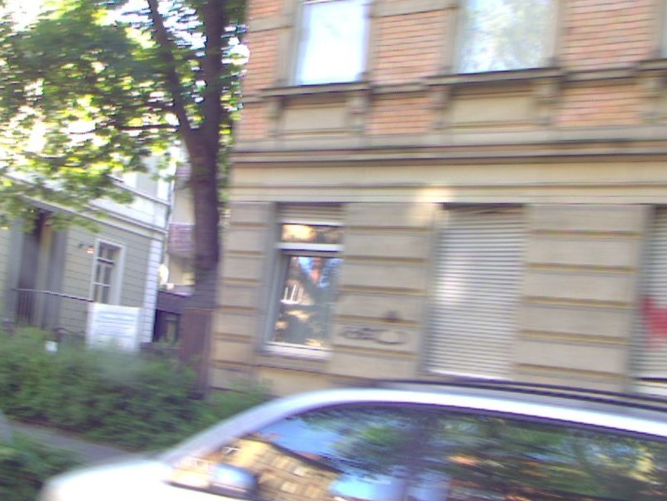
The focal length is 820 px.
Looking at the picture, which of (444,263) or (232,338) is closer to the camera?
(444,263)

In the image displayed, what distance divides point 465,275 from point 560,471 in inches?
300

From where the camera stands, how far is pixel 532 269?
1027cm

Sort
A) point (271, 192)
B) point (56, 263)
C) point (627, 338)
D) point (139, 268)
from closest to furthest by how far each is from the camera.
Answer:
point (627, 338)
point (271, 192)
point (56, 263)
point (139, 268)

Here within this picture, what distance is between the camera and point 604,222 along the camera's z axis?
1002cm

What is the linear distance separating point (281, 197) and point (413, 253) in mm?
2122

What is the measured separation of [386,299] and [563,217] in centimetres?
228

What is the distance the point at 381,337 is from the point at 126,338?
4099 mm

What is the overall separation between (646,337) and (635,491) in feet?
23.3

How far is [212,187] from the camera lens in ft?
47.3

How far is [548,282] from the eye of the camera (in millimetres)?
10126

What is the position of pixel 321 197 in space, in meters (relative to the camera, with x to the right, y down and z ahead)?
(-0.19, -0.68, 11.53)

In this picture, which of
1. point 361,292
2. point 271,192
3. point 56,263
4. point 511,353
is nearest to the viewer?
point 511,353

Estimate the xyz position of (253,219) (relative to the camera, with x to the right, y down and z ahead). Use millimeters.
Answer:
(-1160, -426, 11824)

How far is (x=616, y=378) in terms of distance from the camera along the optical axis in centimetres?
968

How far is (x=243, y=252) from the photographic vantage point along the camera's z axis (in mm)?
11816

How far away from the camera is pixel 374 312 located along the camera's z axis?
10908mm

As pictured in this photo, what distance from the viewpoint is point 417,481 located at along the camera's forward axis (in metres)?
3.41

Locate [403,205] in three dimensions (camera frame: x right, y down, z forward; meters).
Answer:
(0.87, -0.54, 11.08)

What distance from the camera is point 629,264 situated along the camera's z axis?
983cm

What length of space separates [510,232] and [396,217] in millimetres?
1400

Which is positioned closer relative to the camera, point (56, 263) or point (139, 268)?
point (56, 263)

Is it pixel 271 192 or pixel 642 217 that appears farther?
pixel 271 192
